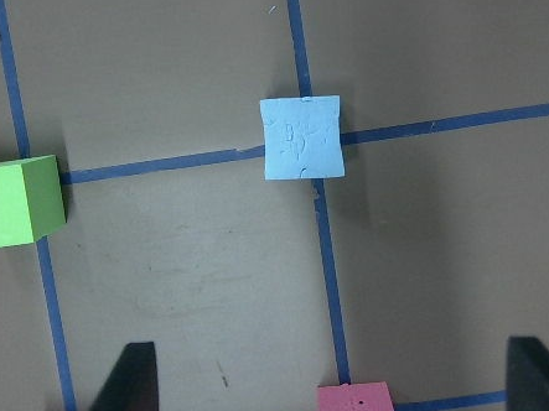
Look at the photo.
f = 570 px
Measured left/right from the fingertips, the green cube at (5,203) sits twenty-two centimetres to the left.
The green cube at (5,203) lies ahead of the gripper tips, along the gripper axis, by twenty-eight centimetres.
